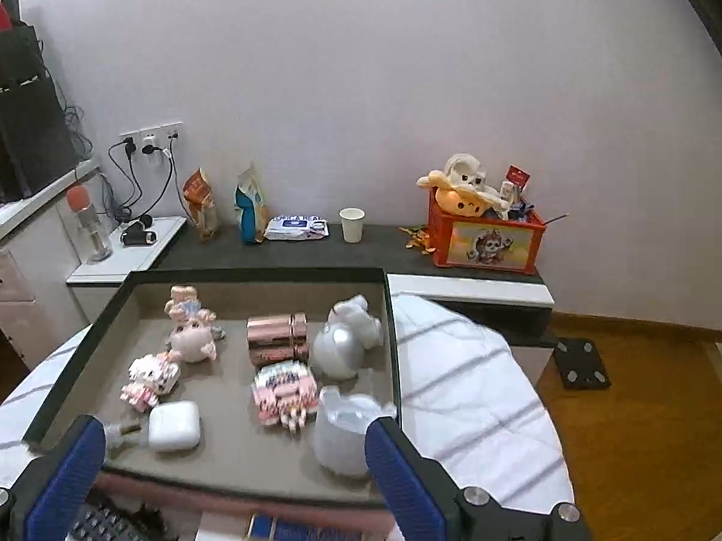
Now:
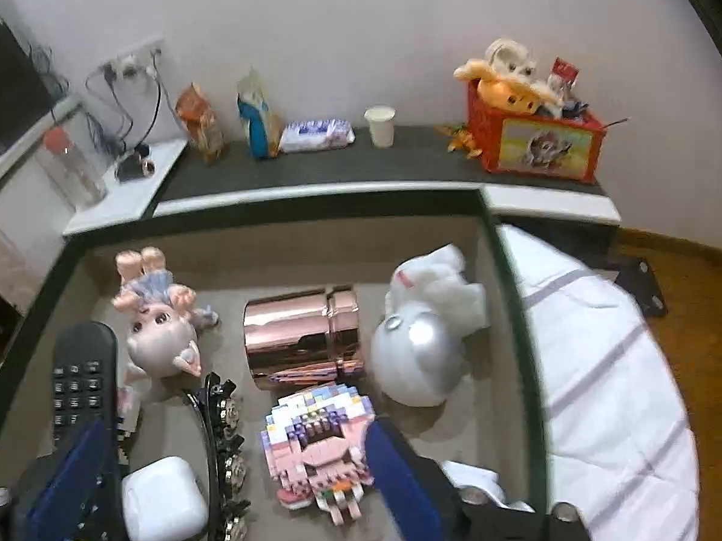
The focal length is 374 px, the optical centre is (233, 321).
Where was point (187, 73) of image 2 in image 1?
[197, 158]
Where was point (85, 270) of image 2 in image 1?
[135, 299]
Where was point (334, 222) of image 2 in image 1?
[299, 284]
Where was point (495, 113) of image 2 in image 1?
[446, 216]
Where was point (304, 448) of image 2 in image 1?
[274, 388]
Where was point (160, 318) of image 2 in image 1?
[194, 325]
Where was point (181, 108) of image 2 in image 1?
[187, 189]
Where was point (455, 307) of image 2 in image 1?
[361, 327]
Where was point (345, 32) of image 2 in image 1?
[333, 141]
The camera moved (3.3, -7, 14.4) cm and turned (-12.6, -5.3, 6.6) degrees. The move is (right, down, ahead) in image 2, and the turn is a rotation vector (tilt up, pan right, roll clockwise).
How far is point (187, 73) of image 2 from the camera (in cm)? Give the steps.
In image 1: (197, 158)
Lens distortion: too large to triangulate
Depth ≈ 88.5 cm
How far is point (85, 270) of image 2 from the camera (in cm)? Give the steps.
In image 1: (135, 299)
Lens distortion: too large to triangulate
Depth ≈ 27.5 cm
